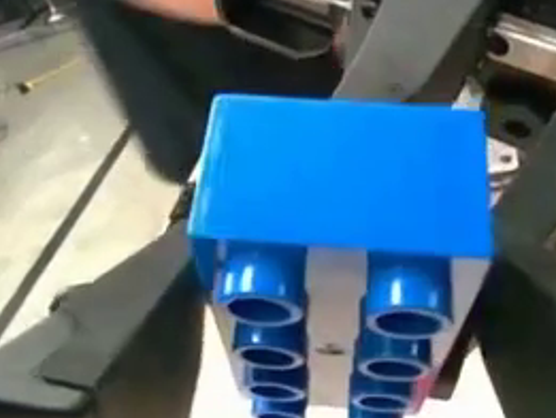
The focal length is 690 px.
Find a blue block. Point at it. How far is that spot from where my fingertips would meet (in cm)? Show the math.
Where the fingertips would meet: pixel (334, 255), depth ≈ 11.0 cm
Blue block: pixel (341, 201), depth ≈ 7.8 cm
Forward = object depth - fingertip depth = 7.8 - 11.0 = -3.2 cm
Right of the fingertips ≈ -0.2 cm
Down from the fingertips ≈ -1.2 cm
Straight-line distance = √(forward² + right² + down²) = √((-3.2)² + (-0.2)² + (-1.2)²) = 3.4 cm
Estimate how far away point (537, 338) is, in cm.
8.2
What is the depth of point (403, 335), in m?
0.083
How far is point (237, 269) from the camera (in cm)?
7.7
